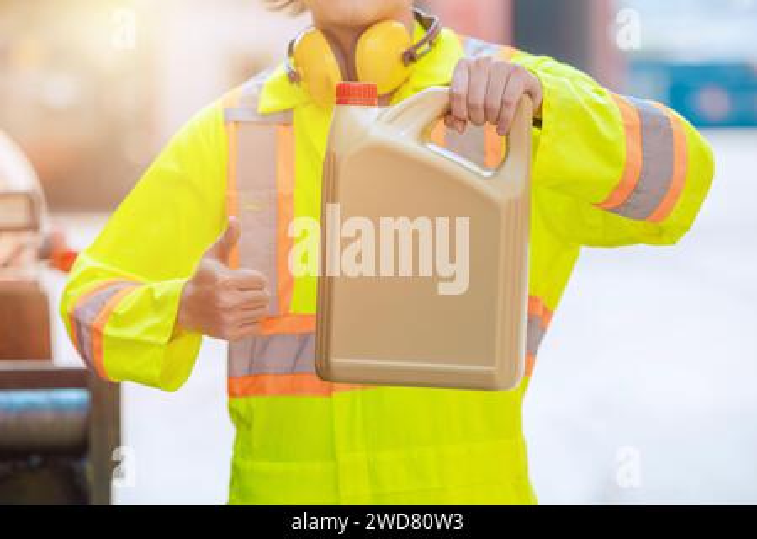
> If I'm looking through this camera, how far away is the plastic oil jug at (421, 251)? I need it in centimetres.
182.6 cm.
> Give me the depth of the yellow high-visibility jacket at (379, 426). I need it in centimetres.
204.3 cm.
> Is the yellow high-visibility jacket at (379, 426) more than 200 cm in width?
No.
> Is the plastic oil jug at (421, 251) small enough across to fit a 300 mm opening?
Yes.
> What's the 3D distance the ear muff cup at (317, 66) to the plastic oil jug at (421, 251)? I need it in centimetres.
27.8 cm.
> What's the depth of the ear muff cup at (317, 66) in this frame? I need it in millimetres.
2010 mm.
